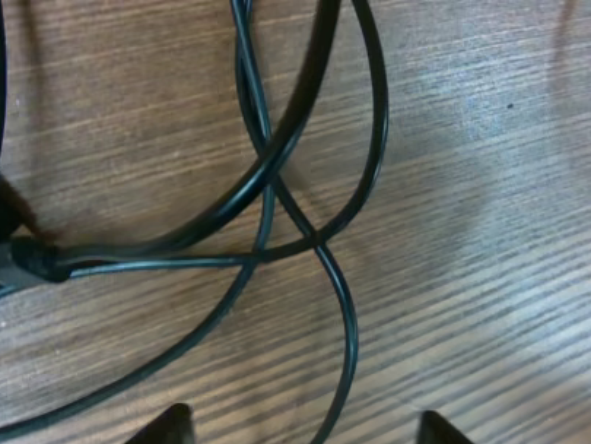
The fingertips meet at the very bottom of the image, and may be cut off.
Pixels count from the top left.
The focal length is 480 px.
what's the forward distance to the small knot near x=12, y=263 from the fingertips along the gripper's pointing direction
1.1 in
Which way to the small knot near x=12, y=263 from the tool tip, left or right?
left
